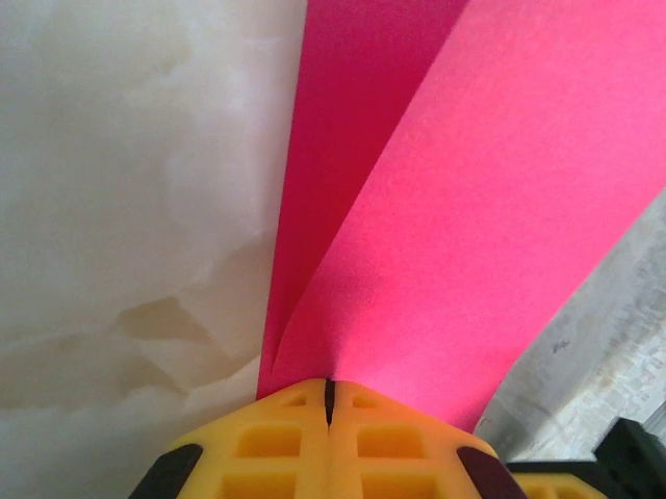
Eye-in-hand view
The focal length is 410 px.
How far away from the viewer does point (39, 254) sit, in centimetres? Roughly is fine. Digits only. 5
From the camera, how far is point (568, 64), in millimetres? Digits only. 81
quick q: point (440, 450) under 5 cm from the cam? No
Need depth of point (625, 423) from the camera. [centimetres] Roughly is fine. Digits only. 17
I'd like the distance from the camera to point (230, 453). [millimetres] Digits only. 63
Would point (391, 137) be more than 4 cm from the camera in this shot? Yes
